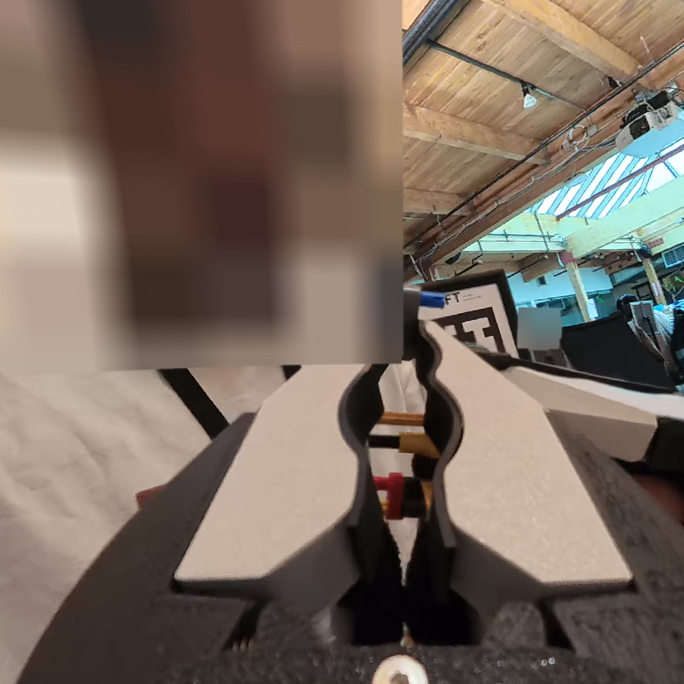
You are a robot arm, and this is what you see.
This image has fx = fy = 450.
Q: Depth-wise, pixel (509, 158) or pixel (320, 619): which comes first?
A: Pixel (320, 619) is nearer.
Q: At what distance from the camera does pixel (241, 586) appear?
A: It's 64 mm away.
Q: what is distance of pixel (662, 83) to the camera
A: About 4085 mm from the camera.
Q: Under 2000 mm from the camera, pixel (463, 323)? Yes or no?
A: Yes
